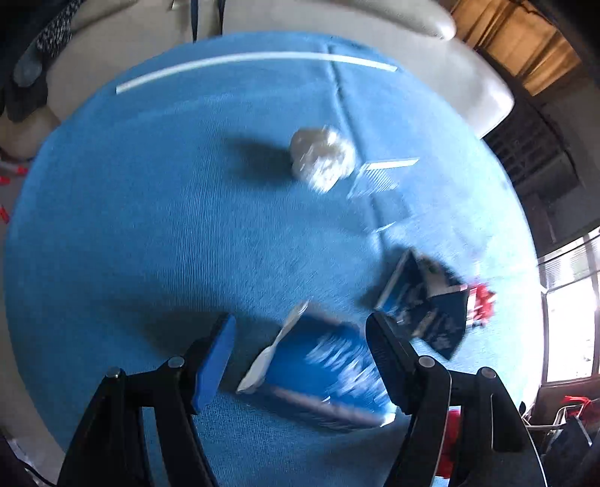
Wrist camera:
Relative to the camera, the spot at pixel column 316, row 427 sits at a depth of 13.1cm.
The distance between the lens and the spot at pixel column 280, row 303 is 15.5cm.
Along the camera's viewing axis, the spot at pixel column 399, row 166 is 17.9cm out.
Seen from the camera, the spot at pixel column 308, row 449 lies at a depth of 12.3cm.
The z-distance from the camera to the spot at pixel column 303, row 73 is 26.4cm.
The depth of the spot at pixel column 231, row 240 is 16.1cm.
